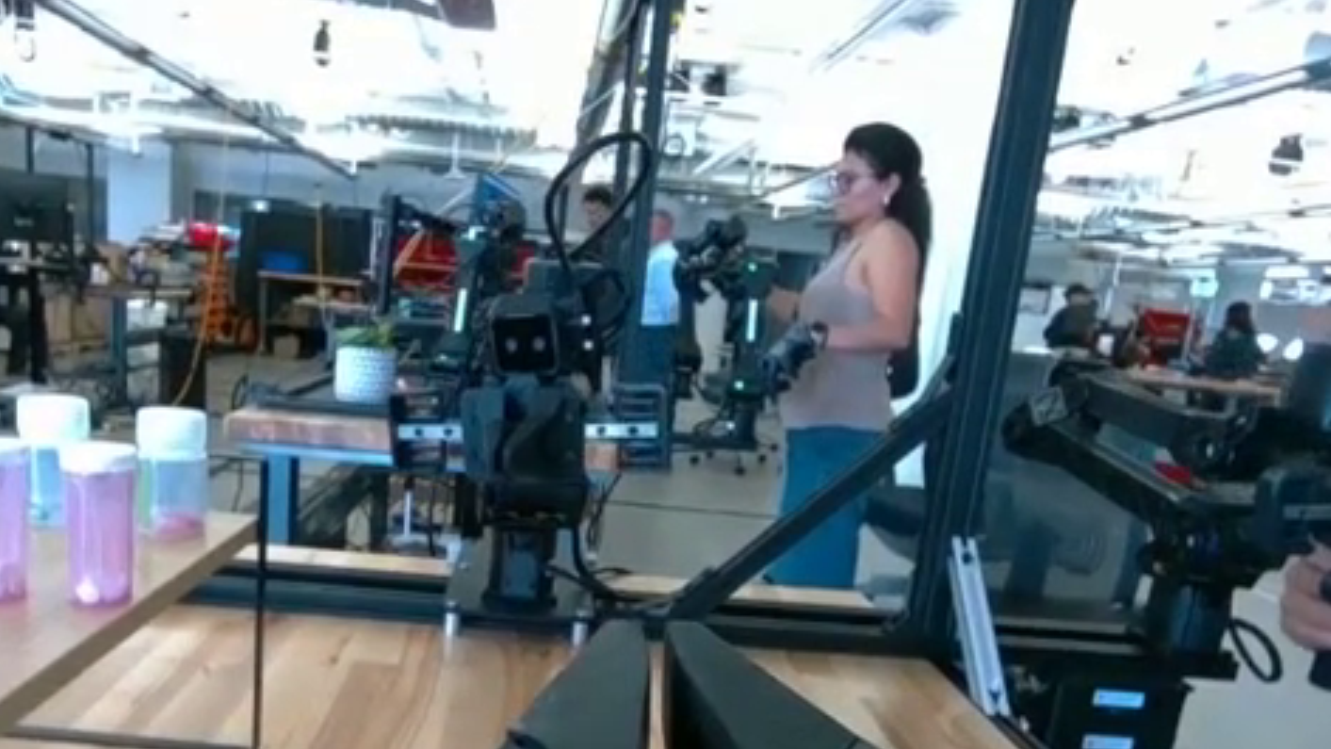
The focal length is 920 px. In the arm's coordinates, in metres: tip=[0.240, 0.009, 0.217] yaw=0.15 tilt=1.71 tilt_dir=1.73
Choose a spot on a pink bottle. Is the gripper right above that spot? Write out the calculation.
Pink bottle: pixel (100, 462)
Spot straight below the gripper: below the image
Error right in the image ≈ -0.190 m
Error up in the image ≈ 0.233 m
Image right, in the arm's axes = (cos(yaw), sin(yaw)) = (cos(0.15), sin(0.15)) = (0.989, 0.149)
Image up, in the arm's axes = (-sin(yaw), cos(yaw)) = (-0.149, 0.989)
Move = error right × image right + error up × image up = -0.190 × (0.989, 0.149) + 0.233 × (-0.149, 0.989) = (-0.223, 0.202) m
Target = tip + move = (0.240, 0.009) + (-0.223, 0.202) = (0.017, 0.211) m
Length of the move = √((-0.223)² + 0.202²) = 0.301 m
Lined up (within 0.02 m)? 0.301 ≥ 0.02, so no
